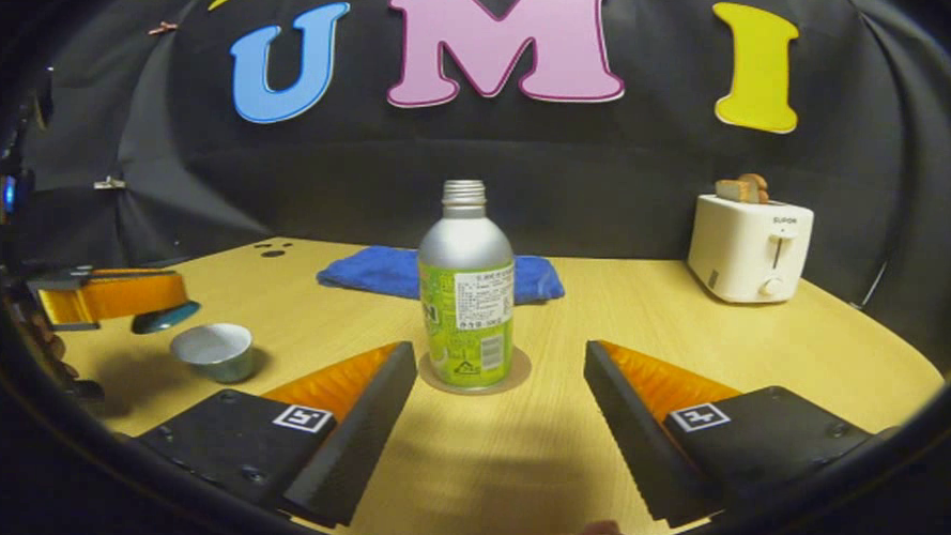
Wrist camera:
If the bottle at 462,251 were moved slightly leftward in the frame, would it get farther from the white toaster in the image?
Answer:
Yes.
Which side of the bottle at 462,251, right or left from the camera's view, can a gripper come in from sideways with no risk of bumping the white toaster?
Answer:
Left.
